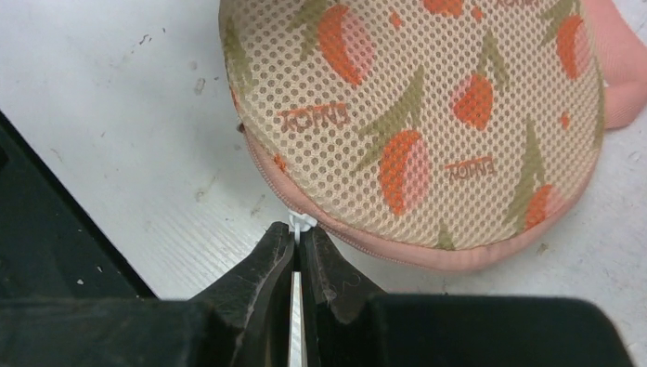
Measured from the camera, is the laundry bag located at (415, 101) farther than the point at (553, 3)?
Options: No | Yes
No
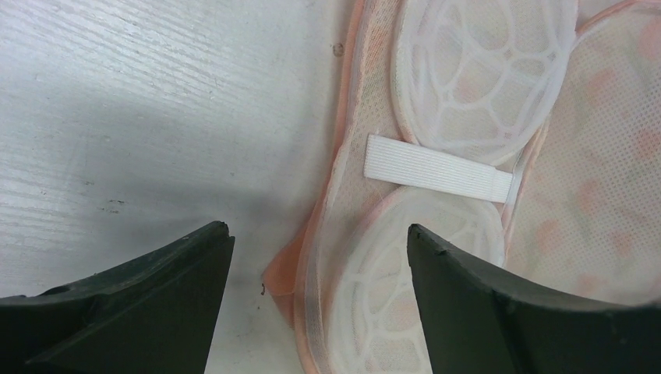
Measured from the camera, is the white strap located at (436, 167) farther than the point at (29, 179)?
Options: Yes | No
Yes
